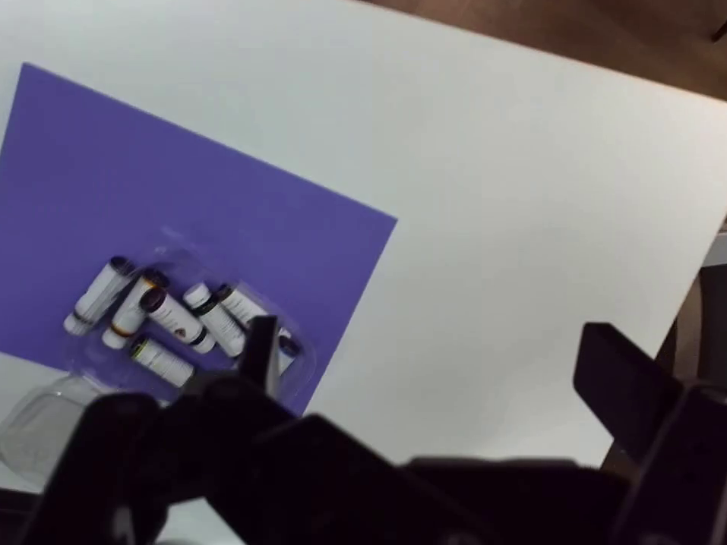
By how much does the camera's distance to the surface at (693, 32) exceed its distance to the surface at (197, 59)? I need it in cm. 96.8
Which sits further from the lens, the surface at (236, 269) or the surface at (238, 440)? surface at (236, 269)
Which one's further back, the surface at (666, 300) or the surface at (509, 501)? surface at (666, 300)
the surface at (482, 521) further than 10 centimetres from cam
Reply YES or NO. NO
